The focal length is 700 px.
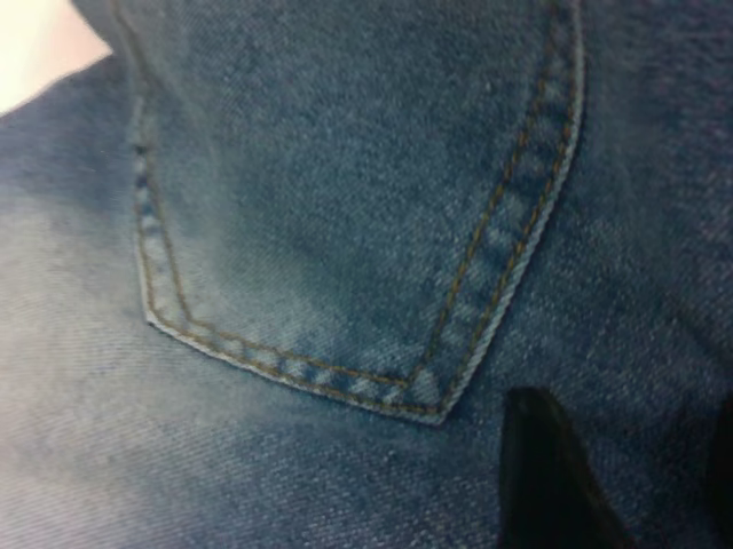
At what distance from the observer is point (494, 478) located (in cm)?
12.4

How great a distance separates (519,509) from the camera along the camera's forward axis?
0.283 ft

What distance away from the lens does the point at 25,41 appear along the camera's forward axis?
238 mm

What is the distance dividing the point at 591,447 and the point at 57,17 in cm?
21.8

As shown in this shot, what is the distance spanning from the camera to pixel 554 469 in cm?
9.5

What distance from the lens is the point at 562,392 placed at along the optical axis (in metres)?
0.123

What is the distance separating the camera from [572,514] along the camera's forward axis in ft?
0.279

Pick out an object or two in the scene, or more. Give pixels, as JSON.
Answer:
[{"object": "stitched patch pocket", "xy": [345, 206]}]

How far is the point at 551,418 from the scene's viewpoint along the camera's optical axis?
11.0 centimetres

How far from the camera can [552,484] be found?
9.2 centimetres

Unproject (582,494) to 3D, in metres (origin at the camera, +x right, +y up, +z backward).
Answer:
(0.026, -0.027, -0.089)

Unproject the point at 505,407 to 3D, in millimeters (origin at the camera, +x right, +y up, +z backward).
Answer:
(23, -22, -123)
